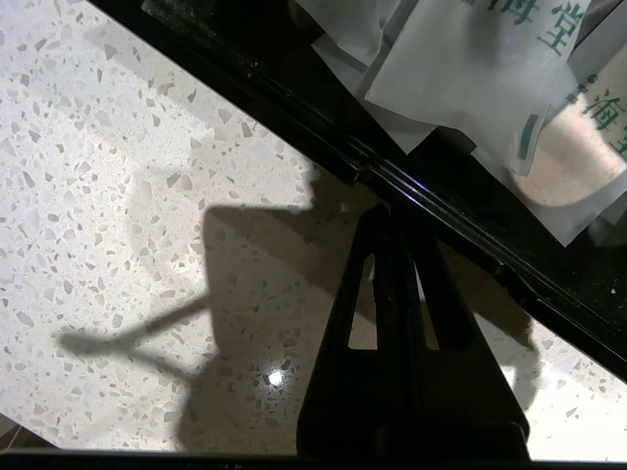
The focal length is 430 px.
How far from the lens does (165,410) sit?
0.172 meters

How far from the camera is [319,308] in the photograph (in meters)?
0.152

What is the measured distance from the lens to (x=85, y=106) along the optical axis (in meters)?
0.149

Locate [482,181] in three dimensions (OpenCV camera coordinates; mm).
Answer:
(52, -17, 127)

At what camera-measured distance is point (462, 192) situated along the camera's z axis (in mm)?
129

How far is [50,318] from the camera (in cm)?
16.9

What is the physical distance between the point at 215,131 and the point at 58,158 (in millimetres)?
57

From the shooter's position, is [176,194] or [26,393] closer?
[176,194]

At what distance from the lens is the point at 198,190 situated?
0.149 m

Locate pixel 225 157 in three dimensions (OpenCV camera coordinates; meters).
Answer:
(-0.029, -0.026, 0.145)

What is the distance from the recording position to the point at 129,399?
17.3cm

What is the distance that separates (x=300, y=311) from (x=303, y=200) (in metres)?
0.040

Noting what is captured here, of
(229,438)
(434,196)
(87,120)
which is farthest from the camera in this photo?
(229,438)

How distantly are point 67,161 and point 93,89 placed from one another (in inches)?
1.05

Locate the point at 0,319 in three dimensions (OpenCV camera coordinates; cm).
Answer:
(-11.8, 3.2, 17.3)

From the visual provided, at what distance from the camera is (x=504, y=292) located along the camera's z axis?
5.53 inches

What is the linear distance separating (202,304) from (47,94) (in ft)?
0.285

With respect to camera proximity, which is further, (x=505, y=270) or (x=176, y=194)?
(x=176, y=194)

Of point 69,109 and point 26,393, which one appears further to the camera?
point 26,393

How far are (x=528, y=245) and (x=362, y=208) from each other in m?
0.055

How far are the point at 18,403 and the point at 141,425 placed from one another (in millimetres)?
50

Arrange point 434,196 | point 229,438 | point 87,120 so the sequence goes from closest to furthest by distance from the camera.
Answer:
1. point 434,196
2. point 87,120
3. point 229,438

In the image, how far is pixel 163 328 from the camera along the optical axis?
16.3 centimetres
